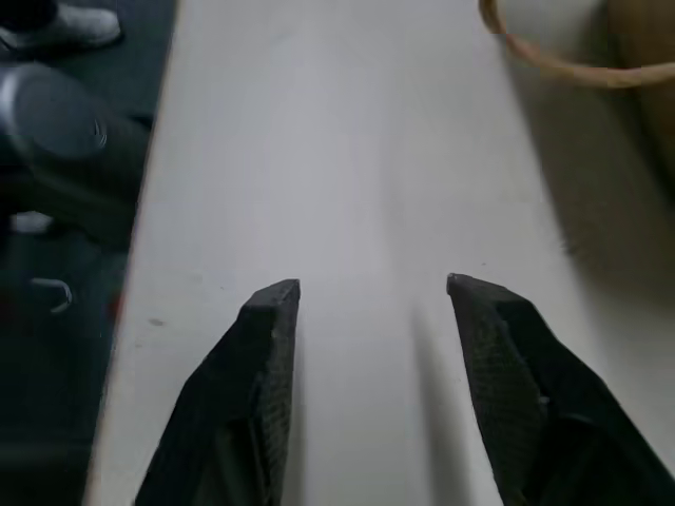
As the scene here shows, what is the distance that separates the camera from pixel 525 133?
0.180 metres

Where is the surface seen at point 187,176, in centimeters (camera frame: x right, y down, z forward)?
(-5.4, -2.8, 15.1)

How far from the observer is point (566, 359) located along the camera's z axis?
0.065 meters

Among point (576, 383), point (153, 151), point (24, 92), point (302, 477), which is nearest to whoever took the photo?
point (576, 383)

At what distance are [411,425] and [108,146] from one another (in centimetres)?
30.6

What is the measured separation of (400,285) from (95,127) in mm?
282

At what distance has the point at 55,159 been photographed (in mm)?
282

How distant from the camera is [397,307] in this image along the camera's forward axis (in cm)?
14.1

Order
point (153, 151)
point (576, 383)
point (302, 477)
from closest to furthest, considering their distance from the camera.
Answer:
point (576, 383)
point (302, 477)
point (153, 151)

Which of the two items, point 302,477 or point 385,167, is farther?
point 385,167

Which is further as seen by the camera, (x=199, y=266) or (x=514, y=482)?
(x=199, y=266)

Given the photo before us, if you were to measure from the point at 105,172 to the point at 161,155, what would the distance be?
0.198 m

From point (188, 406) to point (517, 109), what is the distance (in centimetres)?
18.3

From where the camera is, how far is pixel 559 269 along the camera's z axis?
0.156 m

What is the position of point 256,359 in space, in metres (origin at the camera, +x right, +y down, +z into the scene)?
(-0.013, 0.018, 0.068)

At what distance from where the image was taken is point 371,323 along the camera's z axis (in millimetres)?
137

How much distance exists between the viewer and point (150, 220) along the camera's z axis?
0.144 m

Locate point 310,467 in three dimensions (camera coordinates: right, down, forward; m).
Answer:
(-0.007, 0.061, 0.117)

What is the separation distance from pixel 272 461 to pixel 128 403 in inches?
2.93

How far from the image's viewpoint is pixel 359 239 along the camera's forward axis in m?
0.150

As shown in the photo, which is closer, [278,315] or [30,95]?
[278,315]

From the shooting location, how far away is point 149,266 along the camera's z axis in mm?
138
